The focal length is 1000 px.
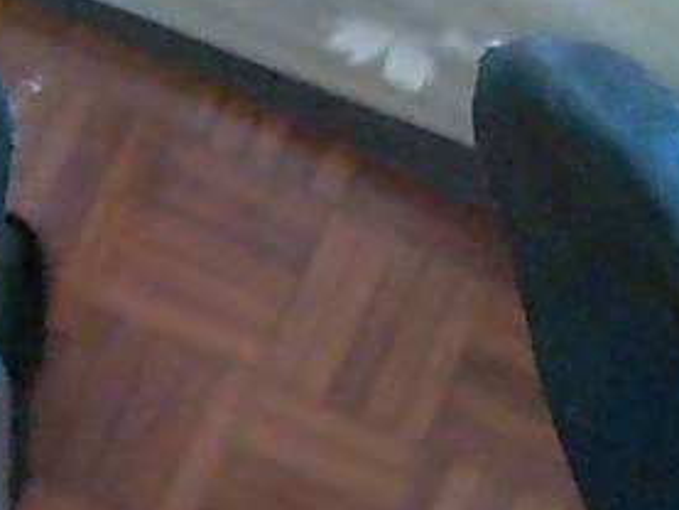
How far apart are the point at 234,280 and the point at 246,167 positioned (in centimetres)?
7.9

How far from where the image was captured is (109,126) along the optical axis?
2.107 ft

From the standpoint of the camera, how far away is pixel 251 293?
686 mm

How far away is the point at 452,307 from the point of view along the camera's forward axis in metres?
0.713

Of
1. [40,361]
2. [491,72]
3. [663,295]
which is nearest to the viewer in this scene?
[663,295]

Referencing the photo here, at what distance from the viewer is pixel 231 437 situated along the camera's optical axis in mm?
705

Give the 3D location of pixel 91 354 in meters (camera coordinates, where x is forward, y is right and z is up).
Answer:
(0.676, -0.173, -0.068)

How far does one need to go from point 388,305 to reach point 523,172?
0.612 metres

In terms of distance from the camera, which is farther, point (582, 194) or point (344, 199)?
point (344, 199)

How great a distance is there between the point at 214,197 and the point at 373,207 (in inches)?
4.35

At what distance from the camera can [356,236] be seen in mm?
690

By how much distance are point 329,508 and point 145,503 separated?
13.1 centimetres

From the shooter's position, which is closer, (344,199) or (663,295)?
(663,295)

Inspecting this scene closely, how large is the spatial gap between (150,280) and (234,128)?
119mm

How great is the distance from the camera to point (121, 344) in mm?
678

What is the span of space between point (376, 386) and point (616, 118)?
25.43 inches

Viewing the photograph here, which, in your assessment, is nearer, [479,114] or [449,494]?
[479,114]

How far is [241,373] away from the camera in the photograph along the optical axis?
697mm

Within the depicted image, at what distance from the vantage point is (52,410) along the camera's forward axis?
2.227 feet

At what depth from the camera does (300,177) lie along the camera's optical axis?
0.674 meters

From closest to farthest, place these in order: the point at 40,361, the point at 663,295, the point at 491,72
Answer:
the point at 663,295 → the point at 491,72 → the point at 40,361

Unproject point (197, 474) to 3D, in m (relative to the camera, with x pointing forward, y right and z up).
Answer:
(0.706, -0.103, -0.154)

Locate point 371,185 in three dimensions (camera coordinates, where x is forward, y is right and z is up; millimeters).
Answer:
(684, 19, 49)
